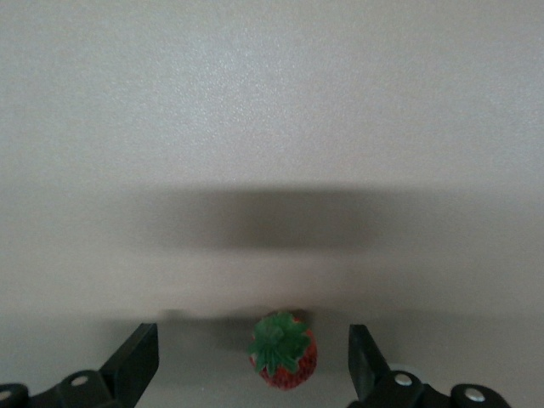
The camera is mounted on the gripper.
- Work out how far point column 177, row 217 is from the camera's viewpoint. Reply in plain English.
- Looking through the camera, point column 177, row 217 is about 6.2 inches away.
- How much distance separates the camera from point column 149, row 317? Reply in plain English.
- Along the camera's viewing axis, point column 149, row 317 is 6.5 inches out.
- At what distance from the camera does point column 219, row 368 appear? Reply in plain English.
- Looking through the camera, point column 219, row 368 is about 6.6 inches away.
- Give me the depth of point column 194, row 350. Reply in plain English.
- The photo places point column 194, row 350 at a depth of 6.6 inches.
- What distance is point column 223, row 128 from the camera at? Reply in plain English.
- Seen from the camera, point column 223, row 128 lies at a depth of 5.9 inches.
